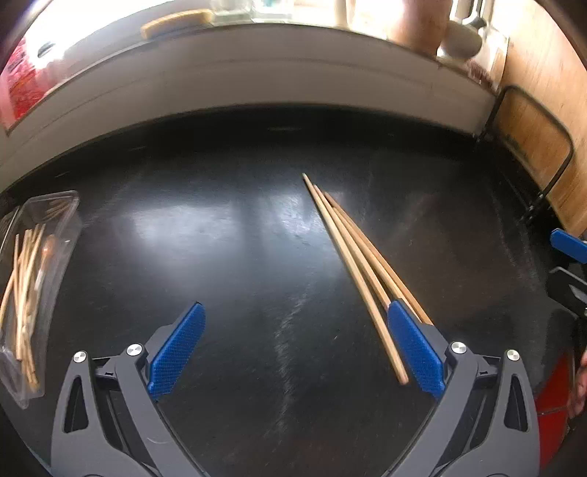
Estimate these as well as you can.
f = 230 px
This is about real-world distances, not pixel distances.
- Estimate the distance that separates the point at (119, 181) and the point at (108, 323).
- 206 mm
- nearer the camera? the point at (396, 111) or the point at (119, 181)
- The point at (119, 181)
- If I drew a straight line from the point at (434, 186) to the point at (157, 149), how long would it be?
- 431 mm
